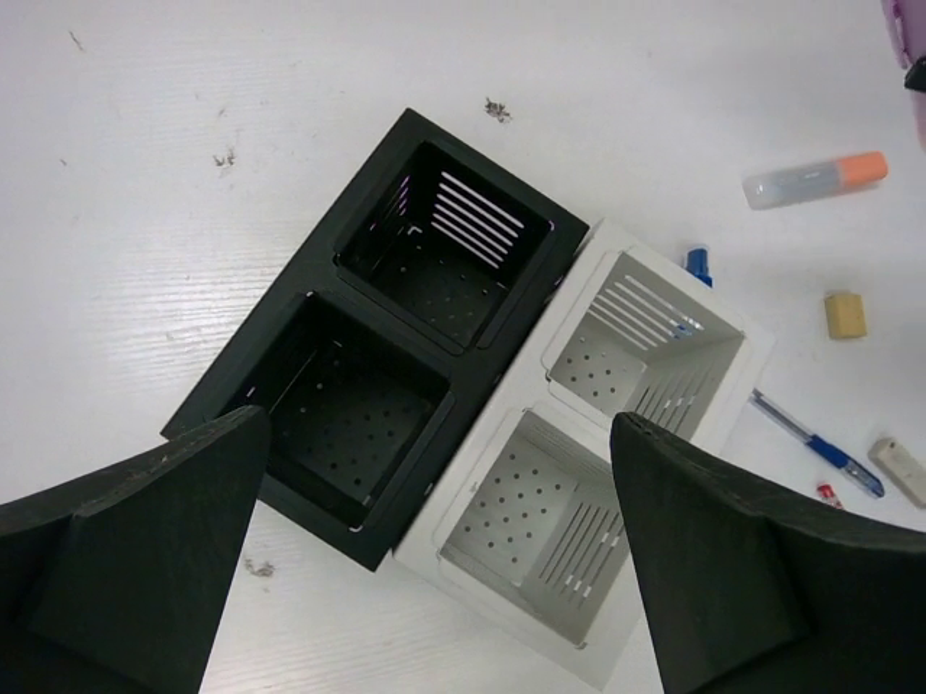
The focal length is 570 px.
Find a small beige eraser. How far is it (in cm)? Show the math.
Position in the image: (844, 307)
Edges: (842, 294), (848, 337)
Apparent span = sqrt((848 - 842)**2 + (337 - 294)**2) = 43 px
Actual span ~ 3.3 cm
Distance from the camera = focal length * actual span / apparent span = 570 * 3.3 / 43 = 43.7 cm
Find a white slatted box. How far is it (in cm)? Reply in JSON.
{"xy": [515, 534], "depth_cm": 34.4}
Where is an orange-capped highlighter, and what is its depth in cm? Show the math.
Position in the image: (821, 180)
Edges: (745, 195), (886, 166)
Apparent span = sqrt((886 - 745)**2 + (195 - 166)**2) = 144 px
Actual span ~ 11.5 cm
Distance from the camera = focal length * actual span / apparent span = 570 * 11.5 / 144 = 45.5 cm
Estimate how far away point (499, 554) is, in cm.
34.1
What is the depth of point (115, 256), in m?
0.364
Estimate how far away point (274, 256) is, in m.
0.379
